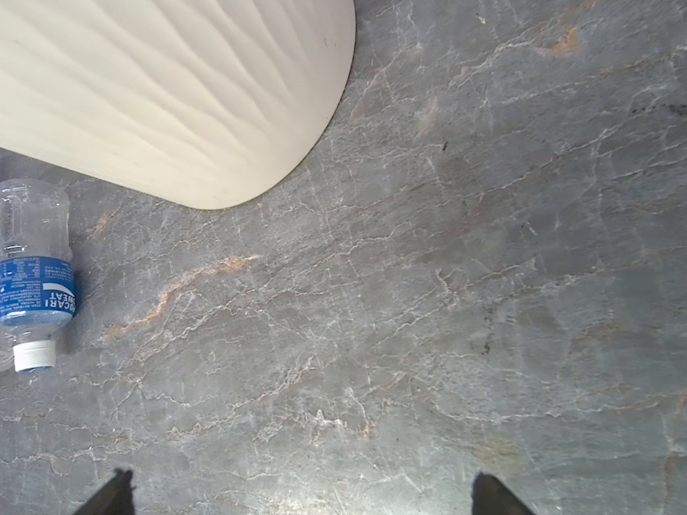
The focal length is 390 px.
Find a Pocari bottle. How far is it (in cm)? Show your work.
Location: (34, 302)
Opposite edges: (22, 179), (38, 369)
Span in the image = sqrt((38 - 22)^2 + (369 - 179)^2) = 191 px
Real span: about 16.2 cm
Distance = focal length * real span / span in the image = 390 * 16.2 / 191 = 33.1 cm
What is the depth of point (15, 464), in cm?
39.6
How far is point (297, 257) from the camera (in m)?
0.28
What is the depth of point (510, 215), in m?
0.22
